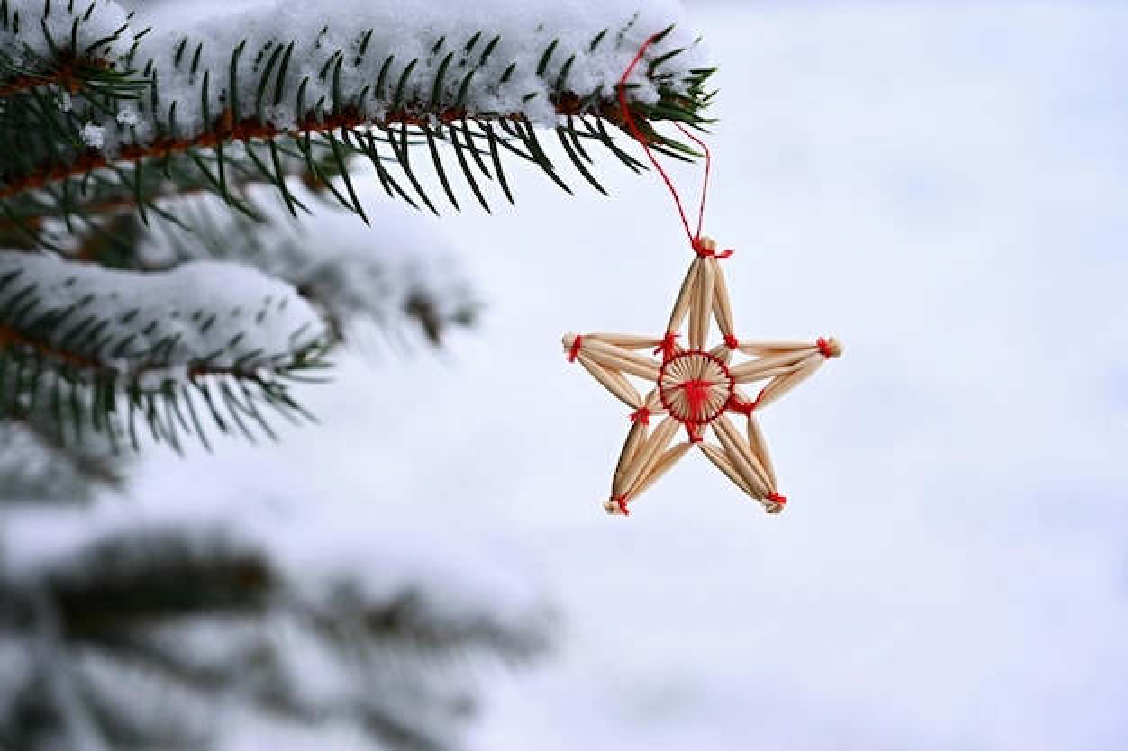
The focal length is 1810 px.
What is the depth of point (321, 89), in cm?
31.9
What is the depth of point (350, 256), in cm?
46.7
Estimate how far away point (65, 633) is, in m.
0.530
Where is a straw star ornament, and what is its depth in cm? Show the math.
Pixel: (694, 370)
Endpoints: (654, 35), (741, 488)
Apparent size = sqrt((741 - 654)**2 + (488 - 35)**2) = 461 px
Actual size ~ 10.3 cm
Depth = focal length * actual size / apparent size = 1810 * 10.3 / 461 = 40.4 cm
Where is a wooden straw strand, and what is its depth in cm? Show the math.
Pixel: (701, 303)
Endpoints: (696, 348), (709, 258)
Apparent size = sqrt((709 - 696)**2 + (348 - 258)**2) = 91 px
Actual size ~ 2.0 cm
Depth = focal length * actual size / apparent size = 1810 * 2.0 / 91 = 39.8 cm
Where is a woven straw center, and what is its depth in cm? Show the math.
Pixel: (694, 388)
Endpoints: (662, 366), (725, 406)
Apparent size = sqrt((725 - 662)**2 + (406 - 366)**2) = 75 px
Actual size ~ 1.7 cm
Depth = focal length * actual size / apparent size = 1810 * 1.7 / 75 = 41.0 cm
